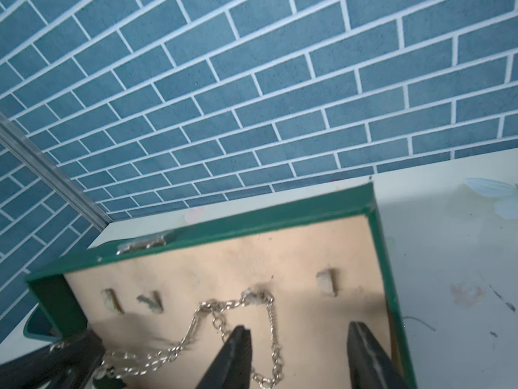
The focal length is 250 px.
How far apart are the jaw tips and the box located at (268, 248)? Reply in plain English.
Looks like 4.7 cm.
